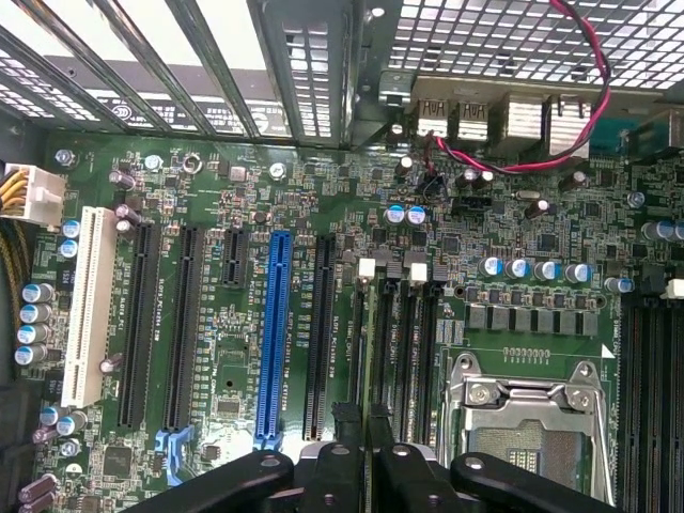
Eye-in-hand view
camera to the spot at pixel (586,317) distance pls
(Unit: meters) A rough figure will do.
0.19
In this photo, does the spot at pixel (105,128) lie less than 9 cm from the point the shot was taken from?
No.
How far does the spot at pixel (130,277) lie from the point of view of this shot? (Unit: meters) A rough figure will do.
0.19
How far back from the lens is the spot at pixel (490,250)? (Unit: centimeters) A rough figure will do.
20
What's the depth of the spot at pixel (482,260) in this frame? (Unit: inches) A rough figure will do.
8
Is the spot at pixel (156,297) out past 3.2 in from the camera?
Yes.
